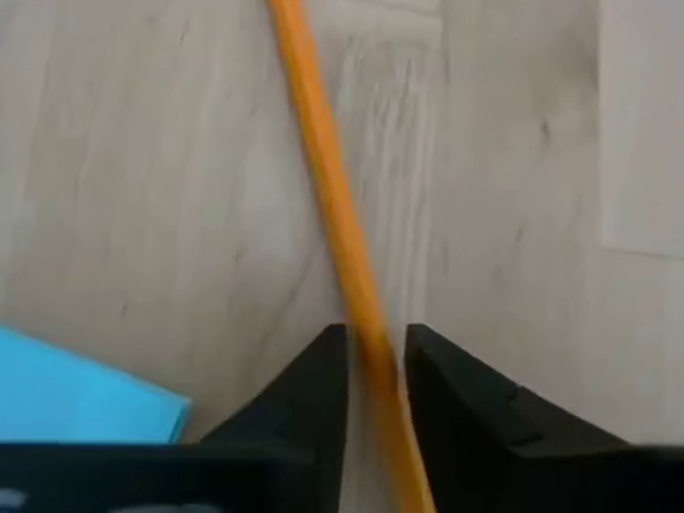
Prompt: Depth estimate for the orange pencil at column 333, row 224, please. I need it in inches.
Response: 4.4

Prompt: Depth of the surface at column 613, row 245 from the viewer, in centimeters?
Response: 13.1

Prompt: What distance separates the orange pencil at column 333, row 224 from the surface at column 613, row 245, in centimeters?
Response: 7.6

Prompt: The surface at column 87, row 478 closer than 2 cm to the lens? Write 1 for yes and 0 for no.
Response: 0

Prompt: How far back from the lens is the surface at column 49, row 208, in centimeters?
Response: 10.4

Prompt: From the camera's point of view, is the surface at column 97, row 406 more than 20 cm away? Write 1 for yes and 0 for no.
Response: 0

